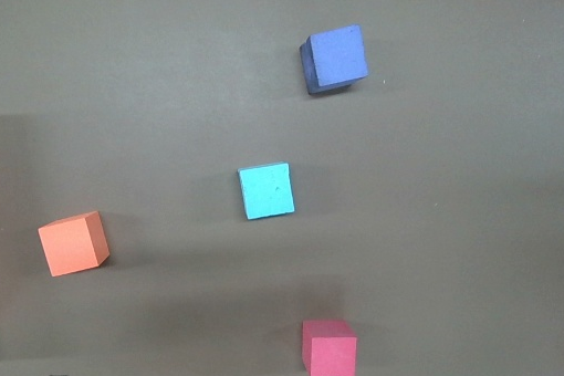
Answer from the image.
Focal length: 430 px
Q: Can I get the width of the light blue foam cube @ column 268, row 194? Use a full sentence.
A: The real width of the light blue foam cube @ column 268, row 194 is roughly 5.8 cm.
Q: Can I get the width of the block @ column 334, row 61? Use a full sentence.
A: The real width of the block @ column 334, row 61 is roughly 7.2 cm.
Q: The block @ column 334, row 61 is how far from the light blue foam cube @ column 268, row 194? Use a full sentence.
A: Measured in 3D, the distance from the light blue foam cube @ column 268, row 194 to the block @ column 334, row 61 is 17.0 cm.
